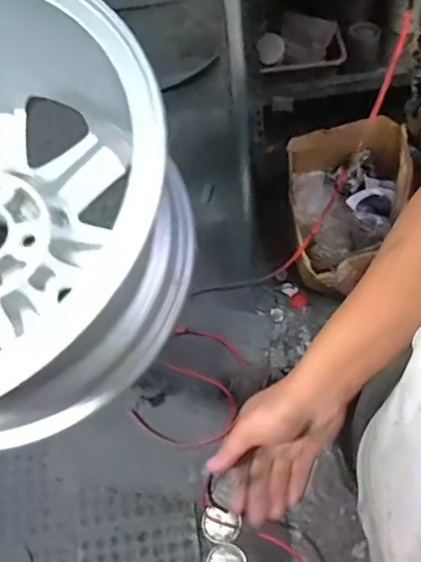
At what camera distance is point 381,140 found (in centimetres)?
152.4

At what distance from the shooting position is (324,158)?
1565 millimetres

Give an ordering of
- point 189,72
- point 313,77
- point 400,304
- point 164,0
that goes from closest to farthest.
point 400,304, point 313,77, point 164,0, point 189,72

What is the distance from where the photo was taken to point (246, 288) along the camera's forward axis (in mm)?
1580

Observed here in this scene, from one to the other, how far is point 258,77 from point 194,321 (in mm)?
652

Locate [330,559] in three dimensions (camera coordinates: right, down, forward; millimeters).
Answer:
(299, 697, 1306)

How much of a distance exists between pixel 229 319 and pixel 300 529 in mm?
587

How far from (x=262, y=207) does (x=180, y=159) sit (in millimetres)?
469

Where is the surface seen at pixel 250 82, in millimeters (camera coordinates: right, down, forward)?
(97, -457, 1297)

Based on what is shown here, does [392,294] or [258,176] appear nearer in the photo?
[392,294]

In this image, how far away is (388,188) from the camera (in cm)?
146.0

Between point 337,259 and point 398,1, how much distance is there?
62.4 centimetres

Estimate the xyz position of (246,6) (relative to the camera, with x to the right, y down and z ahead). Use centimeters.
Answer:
(7.4, -52.6, 109.1)

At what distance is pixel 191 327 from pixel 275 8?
0.804 metres

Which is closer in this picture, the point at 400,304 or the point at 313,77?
the point at 400,304

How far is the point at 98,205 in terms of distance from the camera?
1.909ft

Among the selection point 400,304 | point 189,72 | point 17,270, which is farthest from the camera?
point 189,72

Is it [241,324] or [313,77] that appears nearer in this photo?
[313,77]

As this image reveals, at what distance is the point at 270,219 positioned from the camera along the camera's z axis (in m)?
1.631

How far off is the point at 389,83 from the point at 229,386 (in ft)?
2.768

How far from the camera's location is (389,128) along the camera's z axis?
1487mm

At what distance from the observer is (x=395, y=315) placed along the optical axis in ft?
1.520

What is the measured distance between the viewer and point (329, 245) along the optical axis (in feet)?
4.851
